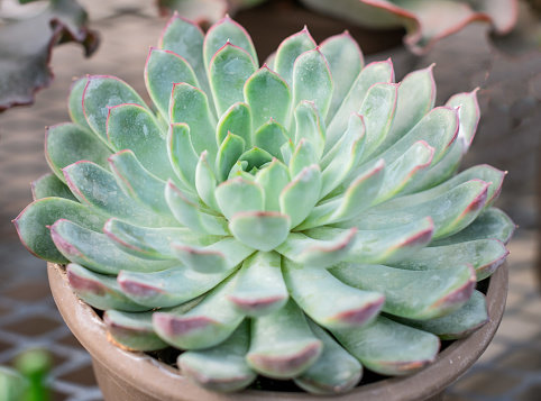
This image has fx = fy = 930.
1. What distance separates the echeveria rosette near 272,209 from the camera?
29.5 centimetres.
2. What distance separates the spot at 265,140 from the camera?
31.3 centimetres.
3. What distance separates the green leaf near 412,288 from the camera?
28.2 centimetres.
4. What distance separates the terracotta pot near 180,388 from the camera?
26.7 centimetres.
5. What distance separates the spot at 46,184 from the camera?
32.1 centimetres.
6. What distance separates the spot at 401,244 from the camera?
26.2 centimetres.
